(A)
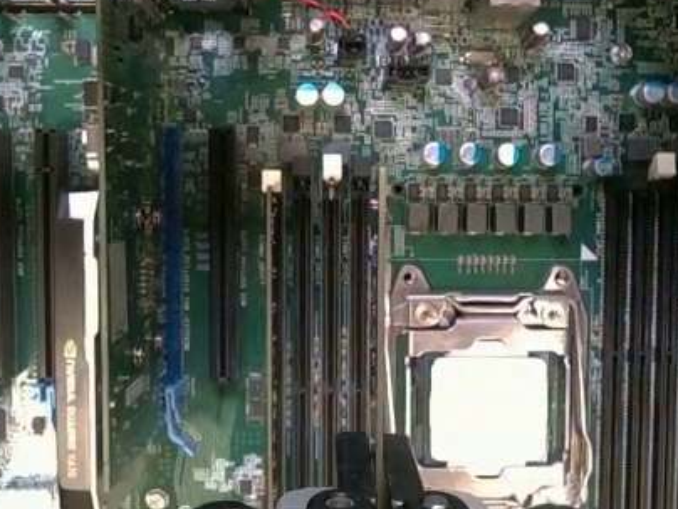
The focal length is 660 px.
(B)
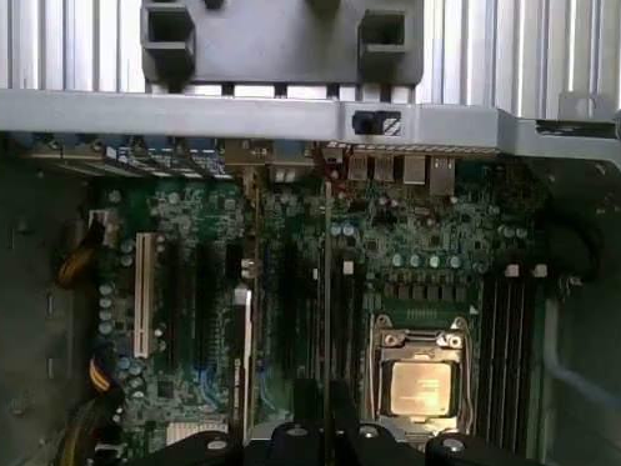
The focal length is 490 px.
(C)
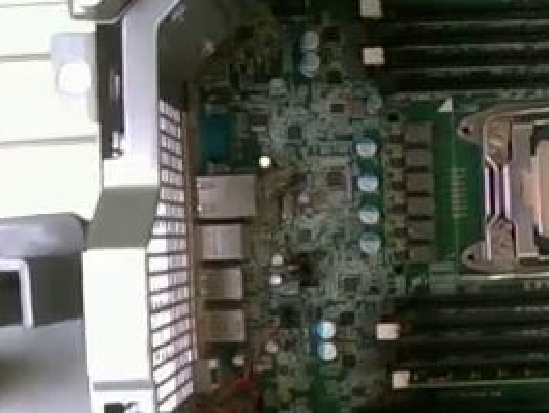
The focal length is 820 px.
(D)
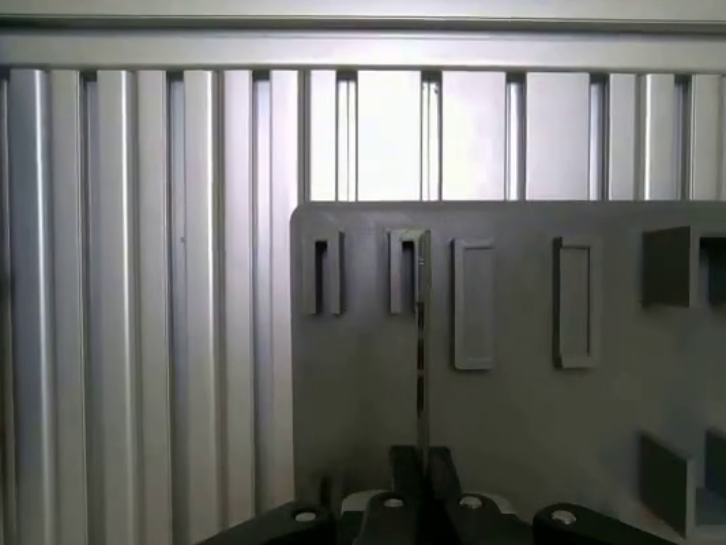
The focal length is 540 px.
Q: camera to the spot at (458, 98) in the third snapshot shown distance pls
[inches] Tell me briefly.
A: About 13.9 inches from the camera.
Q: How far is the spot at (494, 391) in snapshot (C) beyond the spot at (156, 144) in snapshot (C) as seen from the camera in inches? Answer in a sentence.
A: I'd say 4.6 inches.
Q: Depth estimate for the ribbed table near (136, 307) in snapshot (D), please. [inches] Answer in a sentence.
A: Its depth is about 9.9 inches.
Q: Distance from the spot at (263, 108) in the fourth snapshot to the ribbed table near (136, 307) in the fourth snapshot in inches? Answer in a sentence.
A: That's roughly 4.4 inches.
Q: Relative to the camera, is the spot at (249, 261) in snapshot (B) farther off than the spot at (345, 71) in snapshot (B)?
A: no
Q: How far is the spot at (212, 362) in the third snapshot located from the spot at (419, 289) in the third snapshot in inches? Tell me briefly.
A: Around 3.7 inches.
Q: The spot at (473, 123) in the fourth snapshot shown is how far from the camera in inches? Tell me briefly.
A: 9.9 inches.
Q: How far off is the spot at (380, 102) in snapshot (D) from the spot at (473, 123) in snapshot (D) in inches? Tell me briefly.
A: Around 1.7 inches, point to point.
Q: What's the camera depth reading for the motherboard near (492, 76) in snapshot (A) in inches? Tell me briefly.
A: About 9.1 inches.
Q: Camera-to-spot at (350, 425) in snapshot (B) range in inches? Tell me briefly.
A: 4.5 inches from the camera.
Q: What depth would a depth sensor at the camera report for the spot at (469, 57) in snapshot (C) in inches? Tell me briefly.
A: Estimated at 13.9 inches.
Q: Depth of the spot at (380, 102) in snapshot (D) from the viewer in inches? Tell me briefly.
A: Around 10.0 inches.
